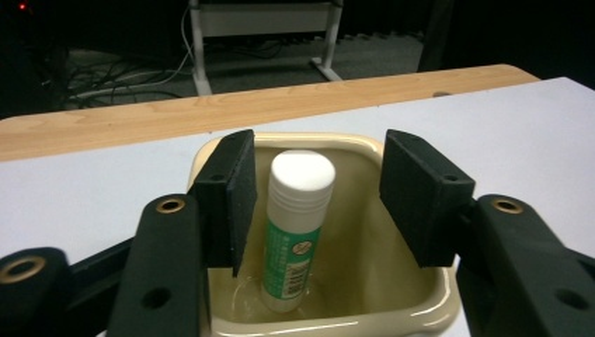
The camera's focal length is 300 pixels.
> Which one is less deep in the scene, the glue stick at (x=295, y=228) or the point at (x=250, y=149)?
point at (x=250, y=149)
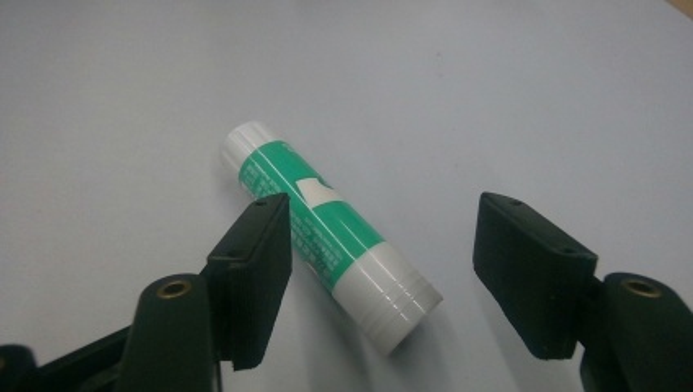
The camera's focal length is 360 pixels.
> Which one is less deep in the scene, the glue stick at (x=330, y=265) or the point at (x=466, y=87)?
glue stick at (x=330, y=265)
